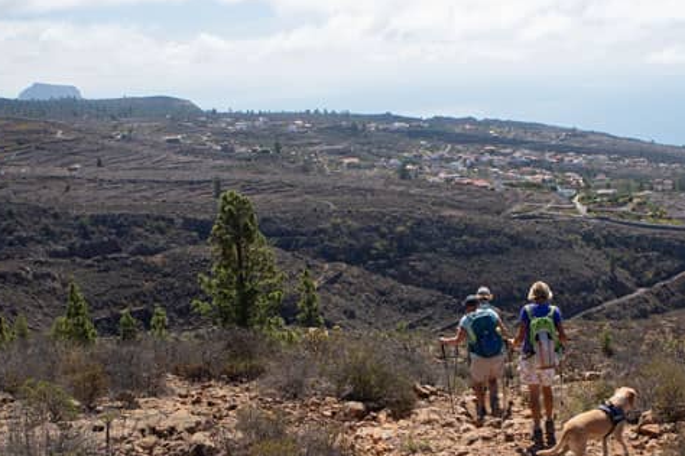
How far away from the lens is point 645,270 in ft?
204

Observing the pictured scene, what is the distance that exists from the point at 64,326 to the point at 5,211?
4565 cm

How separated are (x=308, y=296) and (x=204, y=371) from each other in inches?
1040

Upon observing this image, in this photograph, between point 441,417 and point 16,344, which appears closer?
point 441,417

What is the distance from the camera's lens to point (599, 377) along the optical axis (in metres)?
9.66

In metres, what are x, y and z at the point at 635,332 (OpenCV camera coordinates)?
(12.55, 4.48, 28.18)

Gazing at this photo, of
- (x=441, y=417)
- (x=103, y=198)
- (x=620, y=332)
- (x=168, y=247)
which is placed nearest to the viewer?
(x=441, y=417)

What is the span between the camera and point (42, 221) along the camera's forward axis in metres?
69.5

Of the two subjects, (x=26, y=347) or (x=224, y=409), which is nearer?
(x=224, y=409)

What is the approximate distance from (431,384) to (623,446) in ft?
12.4

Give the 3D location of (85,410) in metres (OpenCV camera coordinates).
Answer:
(-2.83, 2.08, 7.97)

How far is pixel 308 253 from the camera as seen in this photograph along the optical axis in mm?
65420

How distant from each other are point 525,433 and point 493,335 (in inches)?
48.8

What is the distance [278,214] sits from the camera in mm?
73805

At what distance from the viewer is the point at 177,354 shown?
10.2m

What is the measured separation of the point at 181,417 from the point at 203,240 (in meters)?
60.0

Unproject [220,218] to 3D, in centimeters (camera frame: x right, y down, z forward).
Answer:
(-347, -17, 2115)

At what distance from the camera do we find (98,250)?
212ft

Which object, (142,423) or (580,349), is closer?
(142,423)

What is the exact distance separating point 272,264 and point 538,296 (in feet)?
49.6

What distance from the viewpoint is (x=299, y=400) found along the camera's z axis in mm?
8665

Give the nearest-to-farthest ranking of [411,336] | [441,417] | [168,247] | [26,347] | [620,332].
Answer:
[441,417] → [26,347] → [411,336] → [620,332] → [168,247]

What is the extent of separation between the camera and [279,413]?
7.52m
